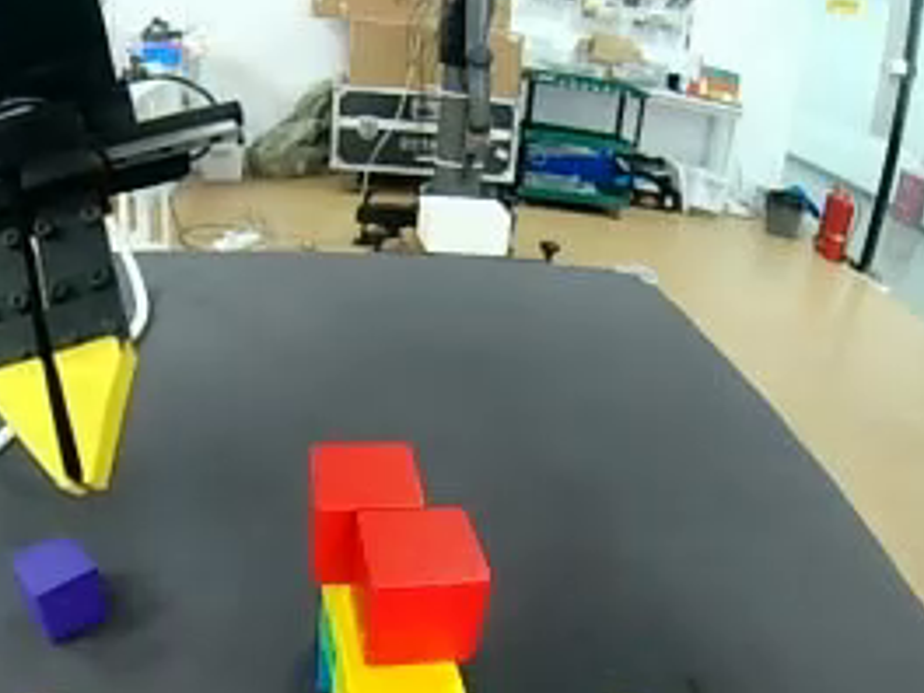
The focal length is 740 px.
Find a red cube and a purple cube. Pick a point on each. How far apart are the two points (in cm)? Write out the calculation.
Red cube: pixel (425, 579), depth ≈ 17.9 cm
Purple cube: pixel (61, 579), depth ≈ 28.9 cm
Offset across the image ≈ 14.2 cm
Depth offset = 28.9 - 17.9 = 11.0 cm
Straight-line distance = √(offset across the image² + depth offset²) = √(14.2² + 11.0²) = 18.0 cm
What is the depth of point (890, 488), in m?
1.759
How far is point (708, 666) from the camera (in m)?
0.302
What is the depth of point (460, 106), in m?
2.370
